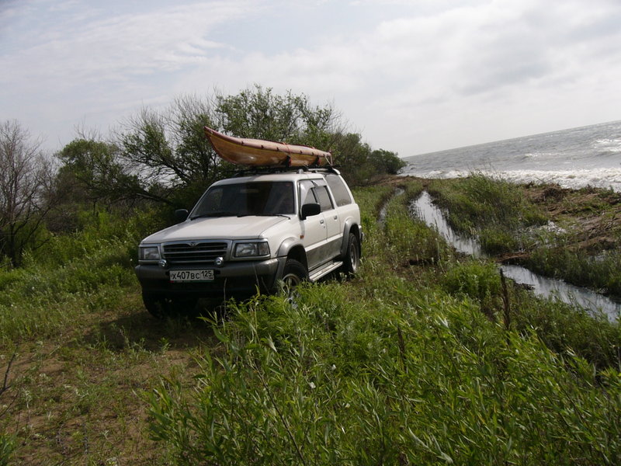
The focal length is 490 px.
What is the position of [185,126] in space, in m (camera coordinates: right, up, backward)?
(-3.94, 3.35, -15.34)

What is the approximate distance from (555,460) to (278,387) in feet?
4.24

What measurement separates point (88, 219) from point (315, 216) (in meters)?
14.3

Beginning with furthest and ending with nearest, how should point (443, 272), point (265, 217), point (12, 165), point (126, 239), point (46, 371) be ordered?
point (12, 165) > point (126, 239) > point (443, 272) > point (265, 217) > point (46, 371)

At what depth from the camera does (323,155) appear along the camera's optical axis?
10695mm

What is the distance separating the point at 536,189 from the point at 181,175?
1423 cm

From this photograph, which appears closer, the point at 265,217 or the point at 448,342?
the point at 448,342

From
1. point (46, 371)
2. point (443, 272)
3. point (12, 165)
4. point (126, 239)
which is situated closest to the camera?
point (46, 371)

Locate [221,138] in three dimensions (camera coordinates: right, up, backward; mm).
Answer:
(-1311, 1392, -7203)

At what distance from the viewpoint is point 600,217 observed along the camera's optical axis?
1143 centimetres

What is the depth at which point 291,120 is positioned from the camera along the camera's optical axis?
18.1m

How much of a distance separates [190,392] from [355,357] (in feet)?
4.31

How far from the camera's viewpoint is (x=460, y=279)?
697 cm

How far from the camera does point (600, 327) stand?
4742mm

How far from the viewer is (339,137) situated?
29.0 meters

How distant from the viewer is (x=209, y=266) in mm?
5750

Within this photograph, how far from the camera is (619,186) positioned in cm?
1862

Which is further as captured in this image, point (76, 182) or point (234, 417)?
point (76, 182)

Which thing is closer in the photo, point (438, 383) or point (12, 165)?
point (438, 383)

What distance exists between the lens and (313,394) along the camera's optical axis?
228 cm

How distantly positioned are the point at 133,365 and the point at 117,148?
12.5 m

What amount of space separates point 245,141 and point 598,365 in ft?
17.9

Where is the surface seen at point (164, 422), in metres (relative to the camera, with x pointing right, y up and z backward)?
(-0.53, -0.69, -1.79)
